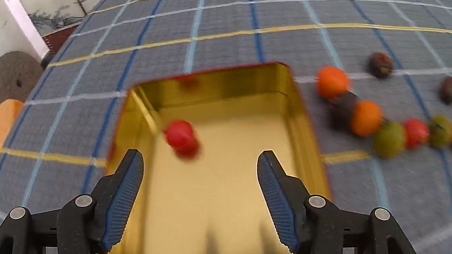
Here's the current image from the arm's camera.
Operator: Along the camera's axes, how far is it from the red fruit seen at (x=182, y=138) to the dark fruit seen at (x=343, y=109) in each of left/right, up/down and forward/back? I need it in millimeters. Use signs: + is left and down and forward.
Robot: -155, -29, -30
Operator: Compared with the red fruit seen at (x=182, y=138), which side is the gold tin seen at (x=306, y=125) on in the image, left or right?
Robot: right
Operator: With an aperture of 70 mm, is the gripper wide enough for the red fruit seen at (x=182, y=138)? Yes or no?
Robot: Yes
